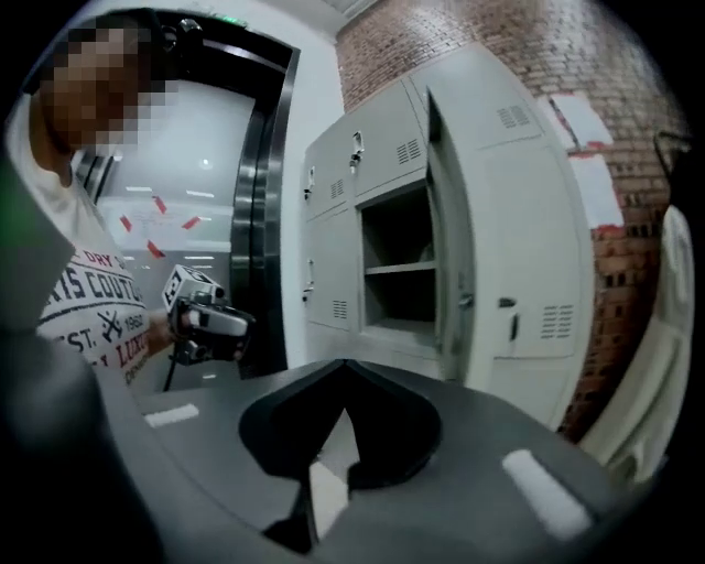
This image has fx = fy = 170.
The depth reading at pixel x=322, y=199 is 66.0cm.
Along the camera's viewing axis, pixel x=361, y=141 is 51.3cm out.
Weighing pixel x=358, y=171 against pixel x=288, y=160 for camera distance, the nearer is pixel x=358, y=171.
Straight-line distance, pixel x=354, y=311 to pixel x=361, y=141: 61.9cm.
